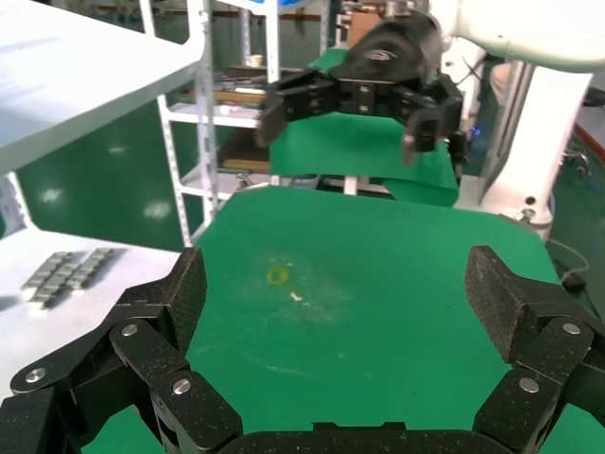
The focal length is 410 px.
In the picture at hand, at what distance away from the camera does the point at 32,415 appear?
82 mm

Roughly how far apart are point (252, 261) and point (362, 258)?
7.55 inches

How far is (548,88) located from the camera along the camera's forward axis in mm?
2005

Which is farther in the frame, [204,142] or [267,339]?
[204,142]

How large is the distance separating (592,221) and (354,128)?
110.90 inches

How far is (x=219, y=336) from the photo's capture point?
22.15 inches

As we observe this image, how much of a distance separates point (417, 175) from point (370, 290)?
104.6cm

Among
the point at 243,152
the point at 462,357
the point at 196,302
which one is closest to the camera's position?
the point at 196,302

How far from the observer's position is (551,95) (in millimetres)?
2015

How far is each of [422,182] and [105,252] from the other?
45.80 inches

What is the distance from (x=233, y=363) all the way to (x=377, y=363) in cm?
18.8

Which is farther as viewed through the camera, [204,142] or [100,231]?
[100,231]

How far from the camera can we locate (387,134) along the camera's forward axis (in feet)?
5.067

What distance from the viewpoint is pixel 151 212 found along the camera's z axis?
2.789 m

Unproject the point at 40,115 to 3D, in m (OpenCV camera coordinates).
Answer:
(-0.265, -0.112, 0.416)

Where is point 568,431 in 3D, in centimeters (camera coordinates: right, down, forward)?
(30.5, 23.5, 46.1)

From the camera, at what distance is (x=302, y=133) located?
1568mm

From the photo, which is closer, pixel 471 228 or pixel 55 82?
pixel 55 82

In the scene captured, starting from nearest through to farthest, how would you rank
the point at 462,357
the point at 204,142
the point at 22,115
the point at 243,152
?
the point at 22,115 < the point at 462,357 < the point at 204,142 < the point at 243,152

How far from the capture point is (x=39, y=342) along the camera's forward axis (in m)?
0.691

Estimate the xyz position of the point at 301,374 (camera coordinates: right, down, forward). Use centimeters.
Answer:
(-0.2, 18.6, 51.7)

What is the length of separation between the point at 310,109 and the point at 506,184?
228.7 cm

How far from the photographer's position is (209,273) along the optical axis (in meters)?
0.675
